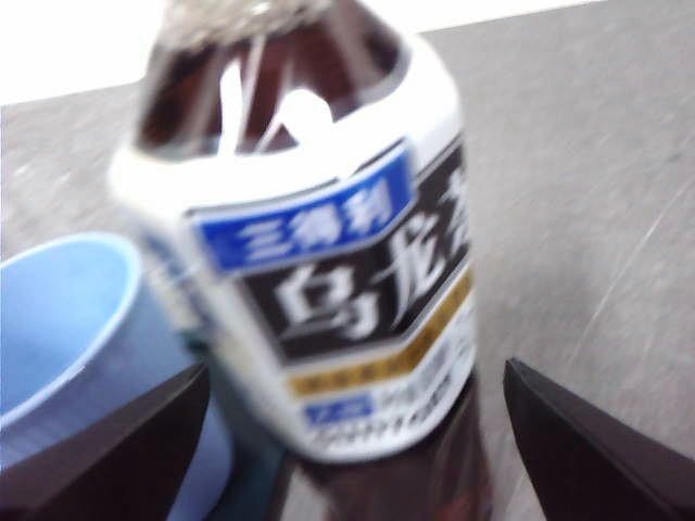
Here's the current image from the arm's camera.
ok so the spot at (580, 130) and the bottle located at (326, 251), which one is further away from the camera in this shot The spot at (580, 130).
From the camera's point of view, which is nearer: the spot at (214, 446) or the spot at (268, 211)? The spot at (268, 211).
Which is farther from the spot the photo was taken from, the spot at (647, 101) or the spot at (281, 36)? The spot at (647, 101).
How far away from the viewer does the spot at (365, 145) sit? ~2.7 in.
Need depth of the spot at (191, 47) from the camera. ~2.9 in.
